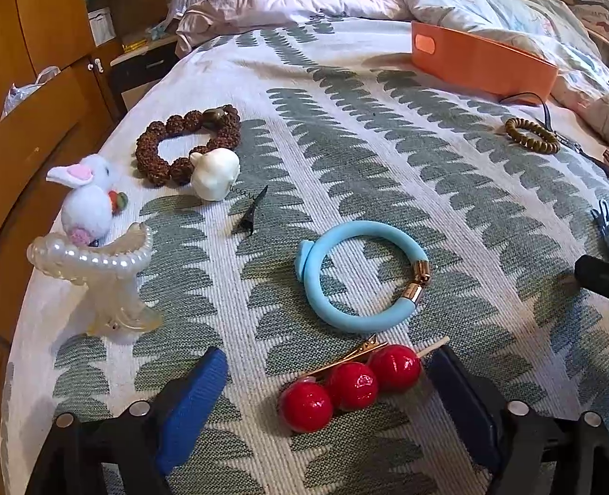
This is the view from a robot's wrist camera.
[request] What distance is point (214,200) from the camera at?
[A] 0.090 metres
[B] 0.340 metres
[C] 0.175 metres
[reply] C
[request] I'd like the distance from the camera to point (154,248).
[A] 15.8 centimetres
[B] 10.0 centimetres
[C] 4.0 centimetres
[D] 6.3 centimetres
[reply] A
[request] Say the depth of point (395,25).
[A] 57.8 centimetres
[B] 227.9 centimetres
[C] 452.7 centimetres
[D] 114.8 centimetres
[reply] A
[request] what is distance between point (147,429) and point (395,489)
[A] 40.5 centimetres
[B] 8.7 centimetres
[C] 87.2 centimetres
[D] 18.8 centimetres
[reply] B
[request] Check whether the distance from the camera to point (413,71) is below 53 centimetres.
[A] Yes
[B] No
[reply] A
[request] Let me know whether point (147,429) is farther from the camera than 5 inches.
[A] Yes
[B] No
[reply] B
